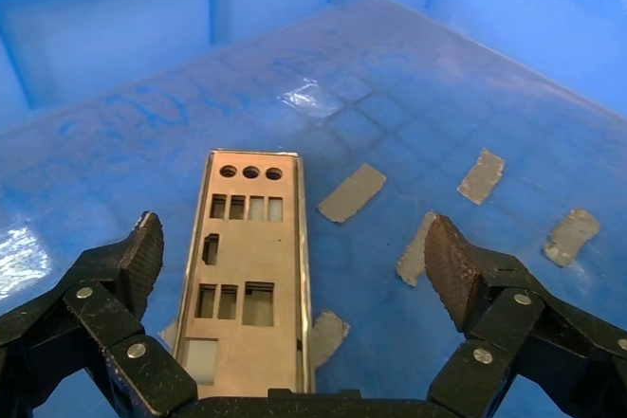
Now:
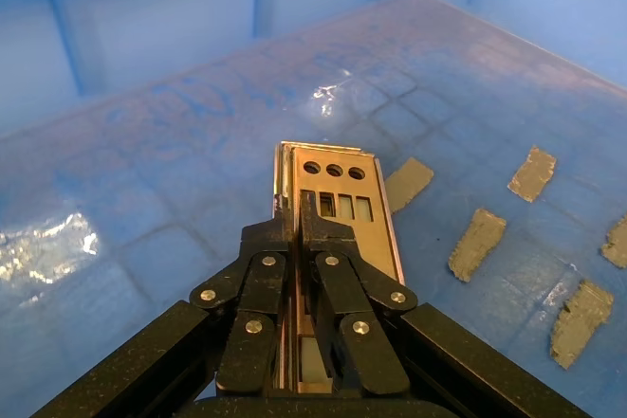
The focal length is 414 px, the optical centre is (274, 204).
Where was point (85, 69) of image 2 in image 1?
[34, 81]
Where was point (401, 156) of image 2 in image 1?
[355, 162]
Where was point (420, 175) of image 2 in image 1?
[373, 181]
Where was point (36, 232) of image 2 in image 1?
out of view
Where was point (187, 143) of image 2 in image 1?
[140, 154]
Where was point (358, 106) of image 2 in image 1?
[314, 113]
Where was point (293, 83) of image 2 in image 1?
[250, 91]
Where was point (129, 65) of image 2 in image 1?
[81, 76]
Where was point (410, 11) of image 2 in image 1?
[369, 16]
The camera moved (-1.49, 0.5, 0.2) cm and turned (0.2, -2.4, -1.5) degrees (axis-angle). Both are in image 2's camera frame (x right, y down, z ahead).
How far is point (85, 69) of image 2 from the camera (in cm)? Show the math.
Same point in image 1: (34, 81)
Lens distortion: small
With the camera's turn undone = (34, 81) rotated by (-0.2, 2.4, 1.5) degrees = (60, 79)
Disparity in x = 60 - 85 = -25 px
Pixels from centre = 60 - 274 = -214 px
Depth = (focal length · move right - pixels from centre · move ahead) / disparity = (414 · (-1.49) - (-214) · 0.2) / (-25) = (-616.86 - (-42.8)) / (-25) = -574.06 / (-25) = 23.0 cm
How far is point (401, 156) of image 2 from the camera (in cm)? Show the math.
Same point in image 1: (355, 162)
Lens distortion: small
With the camera's turn undone = (355, 162) rotated by (-0.2, 2.4, 1.5) degrees = (374, 165)
Disparity in x = 374 - 401 = -27 px
Pixels from centre = 374 - 274 = 100 px
Depth = (focal length · move right - pixels from centre · move ahead) / disparity = (414 · (-1.49) - 100 · 0.2) / (-27) = (-616.86 - 20) / (-27) = -636.86 / (-27) = 23.6 cm
